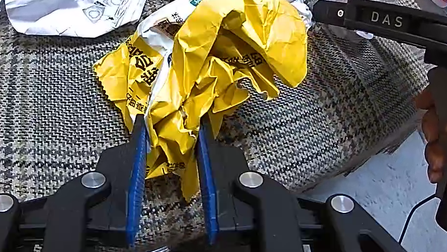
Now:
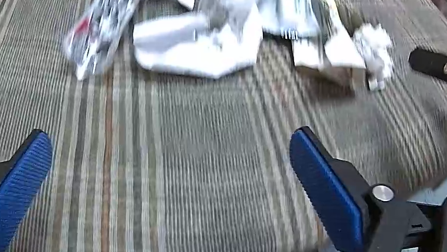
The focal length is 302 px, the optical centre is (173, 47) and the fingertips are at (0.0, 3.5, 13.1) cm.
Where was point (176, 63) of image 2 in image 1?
[50, 27]
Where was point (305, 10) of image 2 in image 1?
out of view
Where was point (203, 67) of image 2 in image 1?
[79, 29]
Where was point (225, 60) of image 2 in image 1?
[107, 20]
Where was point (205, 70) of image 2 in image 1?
[82, 31]
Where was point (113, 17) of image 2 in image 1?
out of view
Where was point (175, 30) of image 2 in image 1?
out of view
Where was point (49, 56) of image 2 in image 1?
out of view
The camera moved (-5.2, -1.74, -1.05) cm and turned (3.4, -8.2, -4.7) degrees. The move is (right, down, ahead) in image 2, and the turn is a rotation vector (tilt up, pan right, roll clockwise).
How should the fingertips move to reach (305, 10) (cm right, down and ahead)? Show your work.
In image 1: out of view, so can't triangulate
Estimated depth ≈ 23.6 cm
Right of the camera ≈ 11.1 cm
Down from the camera ≈ -3.2 cm
Offset = (right, down, depth) − fingertips = (11.1, -3.2, 23.6) − (0.0, 3.5, 13.1) = (11.1, -6.7, 10.5) cm
Between the fingers? no
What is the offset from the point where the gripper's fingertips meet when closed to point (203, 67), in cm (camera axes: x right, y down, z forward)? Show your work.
In image 1: (79, 29)
Lens distortion: small
Without the rotation = (79, 29) rotated by (-3.4, 8.2, 4.7) degrees = (126, 42)
Shift in x = 126 − 203 = -77 px
Pixels from centre = 126 − 173 = -47 px
Depth = (focal length × move right − pixels from centre × move ahead) ÷ shift = (302 × (-5.2) − (-47) × (-1.05)) ÷ (-77) = (-1570.4 − 49.35) ÷ (-77) = -1619.75 ÷ (-77) = 21.0 cm
Right of the camera = (x − centre x) × depth ÷ focal length = (203 − 173) × 21.0 ÷ 302 = 2.1 cm
Down from the camera = (y − centre y) × depth ÷ focal length = (67 − 47) × 21.0 ÷ 302 = 1.4 cm
Offset = (right, down, depth) − fingertips = (2.1, 1.4, 21.0) − (0.0, 3.5, 13.1) = (2.1, -2.1, 7.9) cm
Between the fingers? no
